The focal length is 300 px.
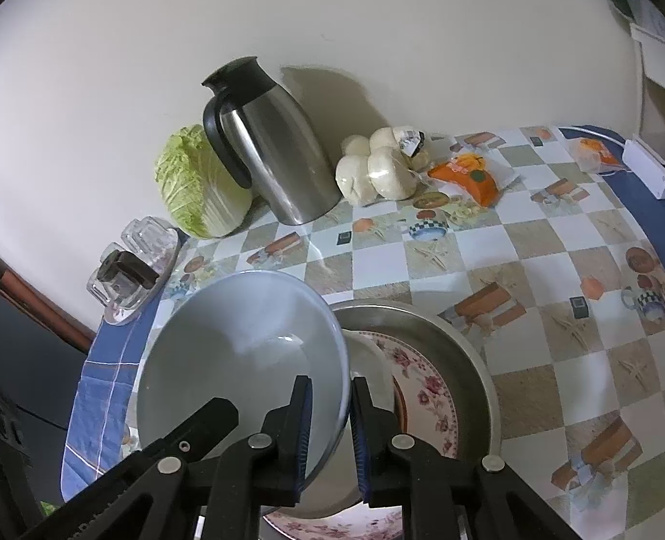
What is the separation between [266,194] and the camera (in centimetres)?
46.1

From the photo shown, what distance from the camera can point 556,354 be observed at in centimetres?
21.5

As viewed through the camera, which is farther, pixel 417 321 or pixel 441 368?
pixel 417 321

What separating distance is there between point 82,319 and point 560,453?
1746 mm

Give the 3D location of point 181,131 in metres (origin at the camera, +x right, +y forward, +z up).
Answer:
(-0.251, 0.418, 0.243)

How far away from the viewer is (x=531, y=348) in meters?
0.230

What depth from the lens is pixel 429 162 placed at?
1.405 ft

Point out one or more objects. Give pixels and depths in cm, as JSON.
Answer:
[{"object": "basin", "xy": [465, 348], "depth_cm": 20.3}, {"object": "white bowl", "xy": [369, 367], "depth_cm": 15.1}]

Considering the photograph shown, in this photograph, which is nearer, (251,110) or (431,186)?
(251,110)

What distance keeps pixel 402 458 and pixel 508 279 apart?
0.283 m

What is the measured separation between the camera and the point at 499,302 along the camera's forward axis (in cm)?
27.2

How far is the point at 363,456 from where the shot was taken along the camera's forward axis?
68 millimetres

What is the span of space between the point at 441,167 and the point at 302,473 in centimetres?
41.6

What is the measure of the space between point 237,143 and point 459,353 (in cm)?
38.6

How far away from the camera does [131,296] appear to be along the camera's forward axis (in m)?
0.530

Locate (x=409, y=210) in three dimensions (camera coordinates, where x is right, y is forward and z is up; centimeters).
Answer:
(10.9, 40.4, 8.6)

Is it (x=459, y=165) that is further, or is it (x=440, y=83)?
(x=440, y=83)

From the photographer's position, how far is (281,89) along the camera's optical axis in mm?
365
